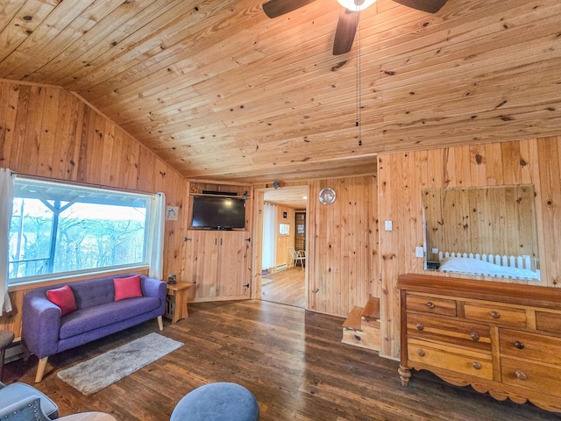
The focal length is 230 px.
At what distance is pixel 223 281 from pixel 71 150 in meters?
3.09

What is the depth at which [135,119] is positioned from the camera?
3.20 metres

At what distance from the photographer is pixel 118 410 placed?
181 centimetres

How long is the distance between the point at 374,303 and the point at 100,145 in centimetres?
444

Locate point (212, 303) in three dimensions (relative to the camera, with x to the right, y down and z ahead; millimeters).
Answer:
(-1266, 1723, 4355)

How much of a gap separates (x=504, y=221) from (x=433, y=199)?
63cm

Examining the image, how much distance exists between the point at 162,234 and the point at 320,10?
12.0ft

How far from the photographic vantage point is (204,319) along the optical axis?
11.7 ft

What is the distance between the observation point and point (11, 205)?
95.8 inches

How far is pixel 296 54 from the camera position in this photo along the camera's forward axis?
2010mm

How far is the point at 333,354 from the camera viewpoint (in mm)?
2662

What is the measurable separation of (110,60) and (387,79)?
2.63 metres

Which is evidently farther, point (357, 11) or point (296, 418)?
point (296, 418)

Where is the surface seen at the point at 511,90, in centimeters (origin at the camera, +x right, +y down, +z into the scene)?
(187, -97, 189)

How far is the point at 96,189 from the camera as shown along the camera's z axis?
3250 millimetres

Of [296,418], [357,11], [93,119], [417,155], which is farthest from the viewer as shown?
[93,119]

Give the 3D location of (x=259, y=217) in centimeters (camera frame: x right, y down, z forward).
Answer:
(-43, 16, 491)

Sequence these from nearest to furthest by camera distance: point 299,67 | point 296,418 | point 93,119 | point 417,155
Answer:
1. point 296,418
2. point 299,67
3. point 417,155
4. point 93,119

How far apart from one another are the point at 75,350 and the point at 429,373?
3.84 m

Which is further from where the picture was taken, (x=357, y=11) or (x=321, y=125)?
(x=321, y=125)

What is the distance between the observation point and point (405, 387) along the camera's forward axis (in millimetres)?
2143

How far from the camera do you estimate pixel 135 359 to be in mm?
2492

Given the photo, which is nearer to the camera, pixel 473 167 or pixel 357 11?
pixel 357 11
